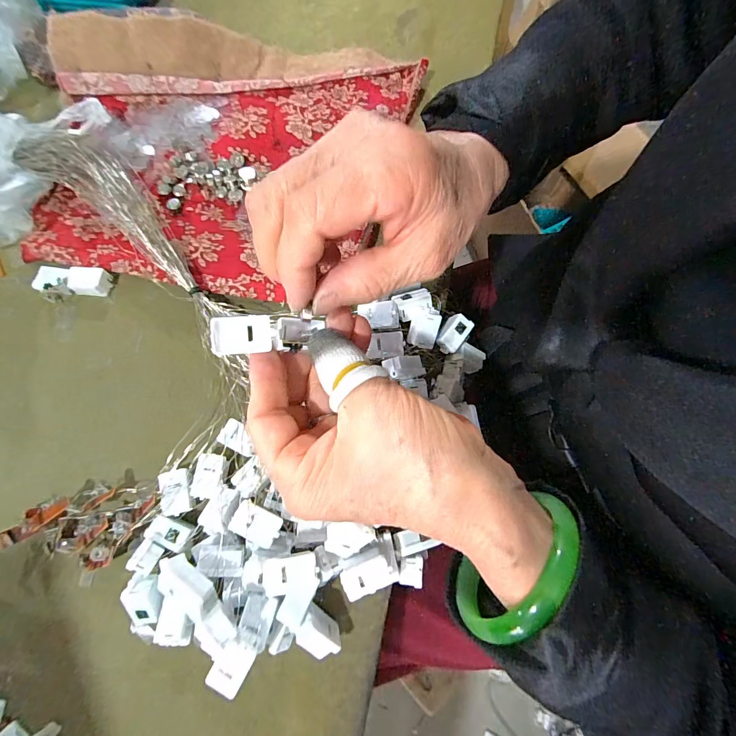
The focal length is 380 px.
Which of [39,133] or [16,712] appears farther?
[39,133]

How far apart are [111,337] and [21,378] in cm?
6.8

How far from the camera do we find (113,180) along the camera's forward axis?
0.270 m

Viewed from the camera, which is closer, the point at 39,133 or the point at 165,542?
the point at 165,542

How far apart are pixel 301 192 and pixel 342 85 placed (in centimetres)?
24.2

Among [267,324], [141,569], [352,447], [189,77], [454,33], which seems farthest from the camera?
[454,33]

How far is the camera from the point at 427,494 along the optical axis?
145 mm

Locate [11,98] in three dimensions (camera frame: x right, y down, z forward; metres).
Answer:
(-0.313, -0.237, 0.337)

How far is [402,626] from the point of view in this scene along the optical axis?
0.900 ft

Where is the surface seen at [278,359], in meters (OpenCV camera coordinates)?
(-0.043, -0.004, 0.184)

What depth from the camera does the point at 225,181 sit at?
298mm

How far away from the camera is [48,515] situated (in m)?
0.235

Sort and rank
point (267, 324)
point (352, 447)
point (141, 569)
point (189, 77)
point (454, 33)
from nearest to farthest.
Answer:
1. point (352, 447)
2. point (267, 324)
3. point (141, 569)
4. point (189, 77)
5. point (454, 33)

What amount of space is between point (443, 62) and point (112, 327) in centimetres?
36.2

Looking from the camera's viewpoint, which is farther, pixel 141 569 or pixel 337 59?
pixel 337 59

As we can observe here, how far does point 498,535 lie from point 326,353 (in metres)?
0.104

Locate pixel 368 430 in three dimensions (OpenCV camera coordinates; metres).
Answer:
(0.000, 0.025, 0.152)

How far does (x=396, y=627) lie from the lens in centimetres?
27.3

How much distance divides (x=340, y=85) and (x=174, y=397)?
0.282m

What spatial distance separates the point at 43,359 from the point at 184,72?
0.249 metres

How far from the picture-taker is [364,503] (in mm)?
152

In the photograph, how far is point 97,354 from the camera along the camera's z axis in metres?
0.276

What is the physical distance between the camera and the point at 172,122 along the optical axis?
1.029 feet
